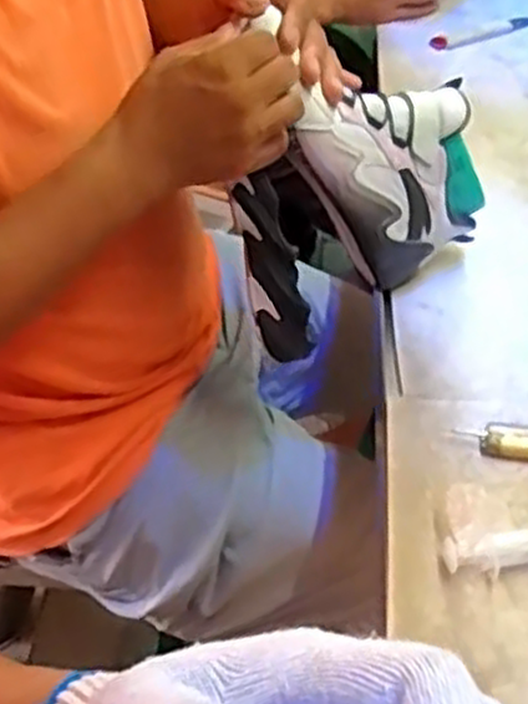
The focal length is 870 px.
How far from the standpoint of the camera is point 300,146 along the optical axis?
2.076 feet

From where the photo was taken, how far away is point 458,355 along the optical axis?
0.702 metres

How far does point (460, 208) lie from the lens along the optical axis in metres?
0.746

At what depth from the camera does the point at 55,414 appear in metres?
0.731

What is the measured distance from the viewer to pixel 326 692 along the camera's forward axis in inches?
10.13

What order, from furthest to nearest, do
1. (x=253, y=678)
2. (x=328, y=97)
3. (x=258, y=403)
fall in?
(x=258, y=403) > (x=328, y=97) > (x=253, y=678)

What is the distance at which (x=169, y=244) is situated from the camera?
0.703 m

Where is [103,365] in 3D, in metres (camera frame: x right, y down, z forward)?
(-0.133, 0.011, 0.728)

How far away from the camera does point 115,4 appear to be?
26.43 inches

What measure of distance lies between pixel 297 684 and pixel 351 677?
18mm

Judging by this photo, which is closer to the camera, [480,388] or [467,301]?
[480,388]

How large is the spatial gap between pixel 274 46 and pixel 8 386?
1.089ft

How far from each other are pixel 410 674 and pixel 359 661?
0.016 meters

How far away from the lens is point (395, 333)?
2.382 feet

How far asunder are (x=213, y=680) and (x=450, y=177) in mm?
554

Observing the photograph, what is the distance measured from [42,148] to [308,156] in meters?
0.190

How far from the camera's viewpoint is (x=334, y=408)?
110.2cm

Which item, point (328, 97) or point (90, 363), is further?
point (90, 363)

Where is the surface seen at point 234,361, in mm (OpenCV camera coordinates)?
(-29, 9, 868)

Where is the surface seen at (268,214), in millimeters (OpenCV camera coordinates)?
(3, -99, 626)

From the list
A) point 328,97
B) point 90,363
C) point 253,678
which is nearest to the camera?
point 253,678

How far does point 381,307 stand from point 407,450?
18.0cm

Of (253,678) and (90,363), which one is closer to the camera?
(253,678)
